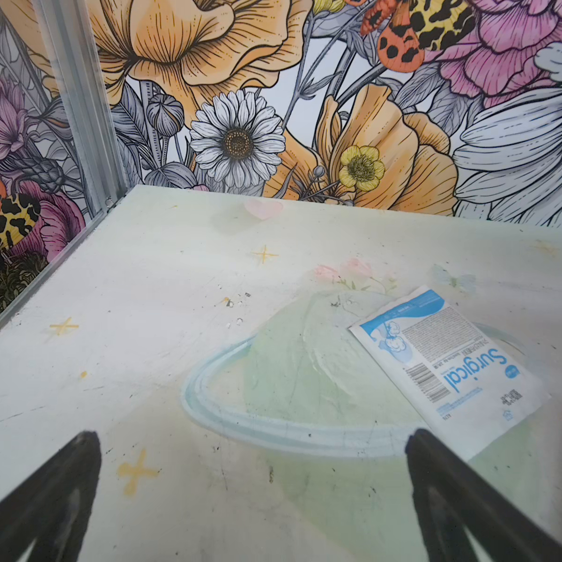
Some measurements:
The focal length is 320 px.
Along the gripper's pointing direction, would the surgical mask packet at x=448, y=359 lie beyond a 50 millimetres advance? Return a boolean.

true

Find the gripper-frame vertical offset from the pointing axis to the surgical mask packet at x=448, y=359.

It's 7.8 centimetres down.

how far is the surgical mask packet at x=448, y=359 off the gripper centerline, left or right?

Probably 14.8 centimetres to the right.

